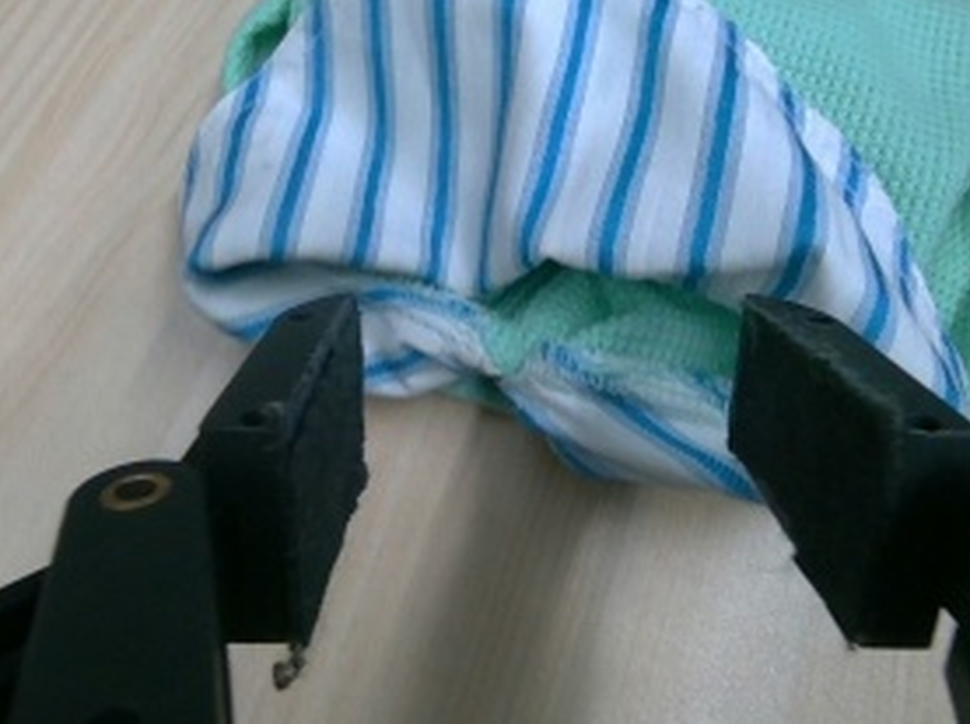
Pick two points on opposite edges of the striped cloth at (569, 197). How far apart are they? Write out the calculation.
Actual span ~ 13.0 cm
Edges: (259, 69), (958, 359)
Span in pixels = sqrt((958 - 259)**2 + (359 - 69)**2) = 757 px
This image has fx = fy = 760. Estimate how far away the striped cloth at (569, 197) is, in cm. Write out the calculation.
Distance = focal length * actual span / span in pixels = 760 * 13.0 / 757 = 13.1 cm
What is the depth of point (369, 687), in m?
0.13
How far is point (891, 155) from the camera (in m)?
0.14
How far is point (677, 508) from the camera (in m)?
0.14
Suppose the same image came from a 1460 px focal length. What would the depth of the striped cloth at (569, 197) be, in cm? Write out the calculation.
Distance = focal length * actual span / span in pixels = 1460 * 13.0 / 757 = 25.1 cm
